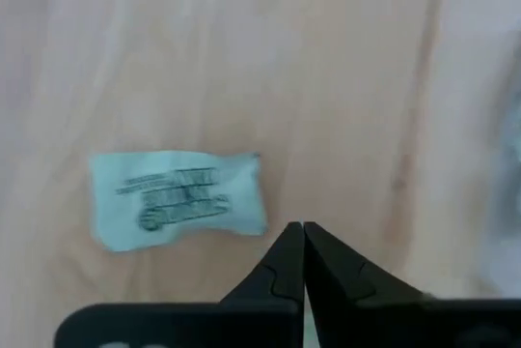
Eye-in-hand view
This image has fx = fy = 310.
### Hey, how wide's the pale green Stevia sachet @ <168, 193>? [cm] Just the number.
3.2

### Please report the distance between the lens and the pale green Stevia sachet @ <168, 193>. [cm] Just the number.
11.7

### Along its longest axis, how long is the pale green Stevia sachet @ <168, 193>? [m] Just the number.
0.062

